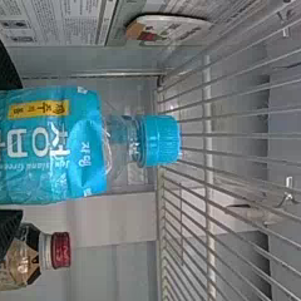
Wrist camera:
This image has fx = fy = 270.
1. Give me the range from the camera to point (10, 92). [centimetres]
Around 14 centimetres
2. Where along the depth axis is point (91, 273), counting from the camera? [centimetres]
Around 46 centimetres
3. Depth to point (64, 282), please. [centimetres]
Around 45 centimetres
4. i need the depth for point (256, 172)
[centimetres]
Around 51 centimetres
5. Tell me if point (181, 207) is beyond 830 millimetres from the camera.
No
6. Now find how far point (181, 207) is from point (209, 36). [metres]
Around 0.21 metres
